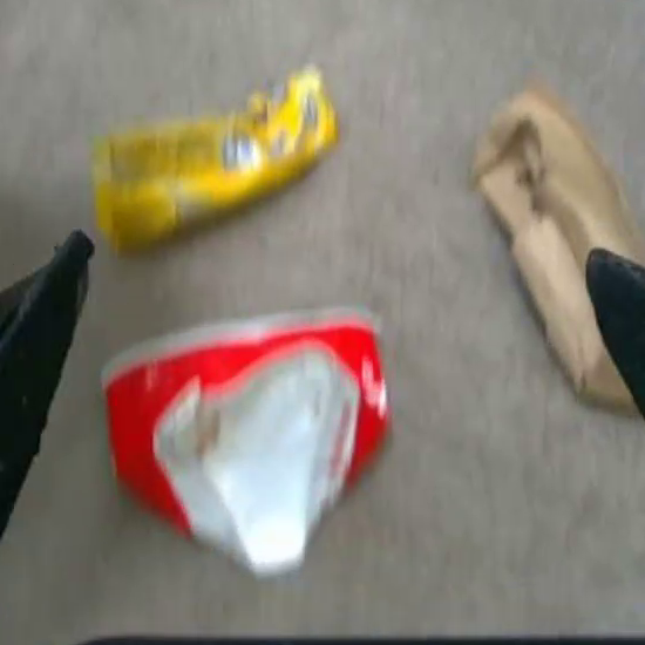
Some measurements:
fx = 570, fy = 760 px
The depth at the yellow wrapper is 36 cm.
Measured along its longest side, the yellow wrapper is about 18 cm.
